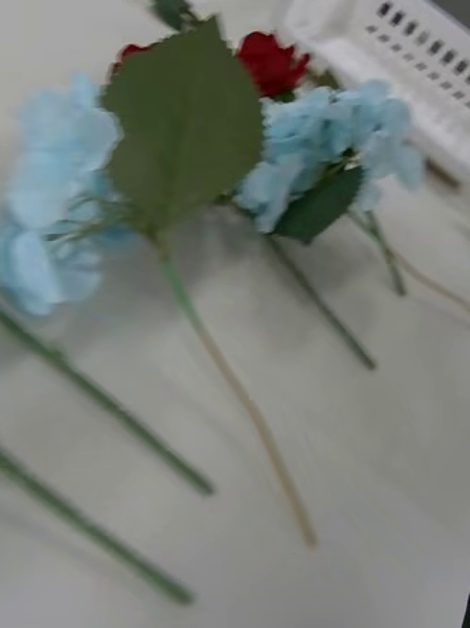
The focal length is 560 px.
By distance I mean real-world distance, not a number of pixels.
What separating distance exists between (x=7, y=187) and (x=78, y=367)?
0.14 m

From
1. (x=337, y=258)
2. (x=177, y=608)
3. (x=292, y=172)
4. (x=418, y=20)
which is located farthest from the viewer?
(x=418, y=20)

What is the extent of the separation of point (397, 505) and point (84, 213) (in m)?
0.26

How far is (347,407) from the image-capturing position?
38.6 centimetres

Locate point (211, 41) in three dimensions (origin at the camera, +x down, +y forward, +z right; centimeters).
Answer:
(-11.8, 23.8, -1.0)

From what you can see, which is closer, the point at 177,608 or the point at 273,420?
the point at 177,608

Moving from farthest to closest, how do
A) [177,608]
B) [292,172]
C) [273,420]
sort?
[292,172]
[273,420]
[177,608]

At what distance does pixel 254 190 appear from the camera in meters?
0.43

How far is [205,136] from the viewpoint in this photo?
281mm

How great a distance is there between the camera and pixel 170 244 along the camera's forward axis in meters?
0.40

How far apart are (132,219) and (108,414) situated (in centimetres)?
10.9

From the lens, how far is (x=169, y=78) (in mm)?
254

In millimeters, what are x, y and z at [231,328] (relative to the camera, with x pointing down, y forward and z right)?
(9, 380, -3)

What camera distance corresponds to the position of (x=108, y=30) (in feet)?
1.84

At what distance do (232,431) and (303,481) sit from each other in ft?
0.17

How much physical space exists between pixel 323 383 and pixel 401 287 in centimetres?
17.1

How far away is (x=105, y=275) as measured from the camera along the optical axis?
35.7 cm

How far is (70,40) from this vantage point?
51.4 cm

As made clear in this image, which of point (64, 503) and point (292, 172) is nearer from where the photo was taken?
point (64, 503)

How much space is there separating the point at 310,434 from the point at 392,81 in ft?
2.32

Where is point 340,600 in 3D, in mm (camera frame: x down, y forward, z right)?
(151, 294, 56)

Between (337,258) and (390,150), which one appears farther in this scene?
(337,258)

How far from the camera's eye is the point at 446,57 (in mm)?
857
